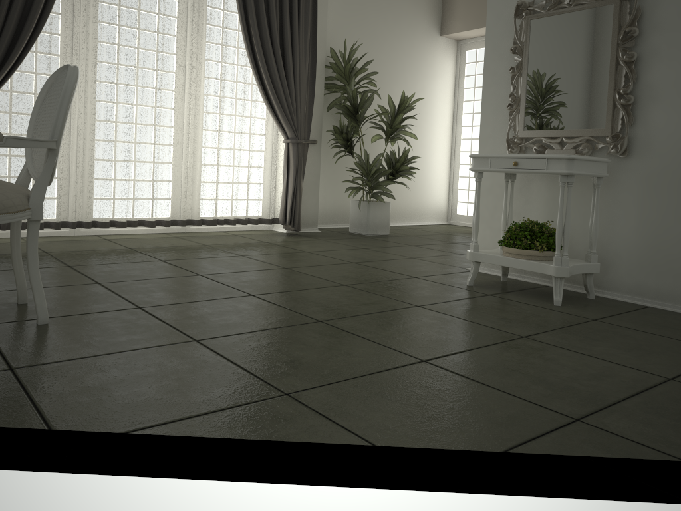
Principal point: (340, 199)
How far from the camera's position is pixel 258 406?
1.63 meters

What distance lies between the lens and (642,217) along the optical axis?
129 inches

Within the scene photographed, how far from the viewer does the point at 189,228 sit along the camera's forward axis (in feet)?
18.6

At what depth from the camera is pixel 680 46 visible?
10.3ft

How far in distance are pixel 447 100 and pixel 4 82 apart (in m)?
5.39

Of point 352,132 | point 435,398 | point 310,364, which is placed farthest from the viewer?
point 352,132

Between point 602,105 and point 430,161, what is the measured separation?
4.41 meters

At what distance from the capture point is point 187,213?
17.6 feet

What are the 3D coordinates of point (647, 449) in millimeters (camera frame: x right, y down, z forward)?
(774, 629, 1481)

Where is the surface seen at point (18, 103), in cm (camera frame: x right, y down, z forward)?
(-243, -73, 442)

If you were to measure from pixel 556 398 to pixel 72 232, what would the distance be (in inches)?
172

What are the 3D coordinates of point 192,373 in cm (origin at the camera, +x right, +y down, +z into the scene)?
(-47, 55, 186)

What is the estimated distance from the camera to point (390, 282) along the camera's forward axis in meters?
3.57

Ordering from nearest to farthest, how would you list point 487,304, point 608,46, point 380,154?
1. point 487,304
2. point 608,46
3. point 380,154

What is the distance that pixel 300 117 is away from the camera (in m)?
5.79

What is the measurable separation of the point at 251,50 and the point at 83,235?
222cm

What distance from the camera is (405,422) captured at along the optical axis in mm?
1570

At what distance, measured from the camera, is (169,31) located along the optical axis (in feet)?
16.8

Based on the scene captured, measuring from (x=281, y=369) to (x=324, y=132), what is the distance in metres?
4.92

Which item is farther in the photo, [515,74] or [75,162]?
[75,162]

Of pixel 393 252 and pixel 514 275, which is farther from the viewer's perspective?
pixel 393 252

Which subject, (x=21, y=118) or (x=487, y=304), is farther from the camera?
(x=21, y=118)

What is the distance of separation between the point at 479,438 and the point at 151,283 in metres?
2.22
